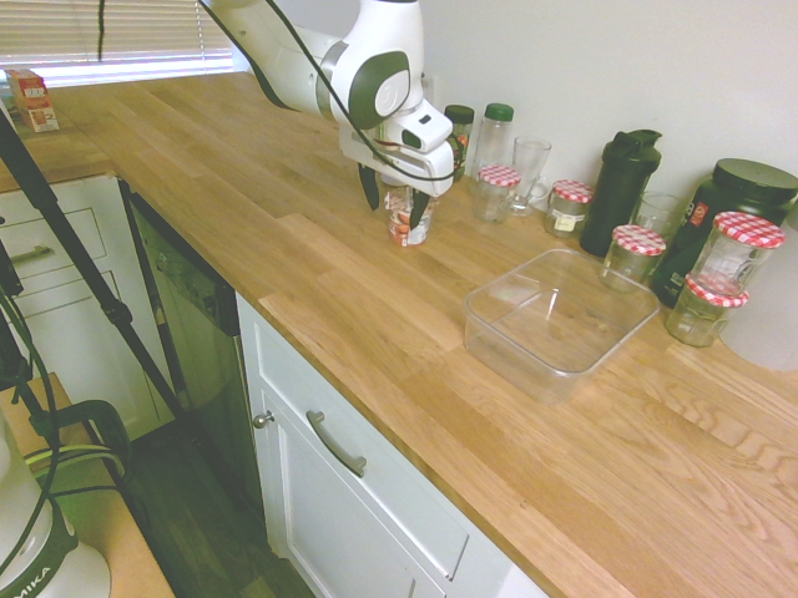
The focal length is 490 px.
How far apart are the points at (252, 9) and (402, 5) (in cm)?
16.5
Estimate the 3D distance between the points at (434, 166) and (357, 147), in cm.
15.2
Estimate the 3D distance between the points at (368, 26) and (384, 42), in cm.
2.4
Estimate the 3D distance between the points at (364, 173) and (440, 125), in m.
0.180
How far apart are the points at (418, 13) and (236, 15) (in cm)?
21.0
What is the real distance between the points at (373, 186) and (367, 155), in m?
0.067
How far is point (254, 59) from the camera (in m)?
0.555
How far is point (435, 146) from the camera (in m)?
0.653
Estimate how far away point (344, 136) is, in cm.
75.7
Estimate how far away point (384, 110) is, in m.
0.568
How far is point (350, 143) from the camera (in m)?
0.759
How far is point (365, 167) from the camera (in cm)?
78.3
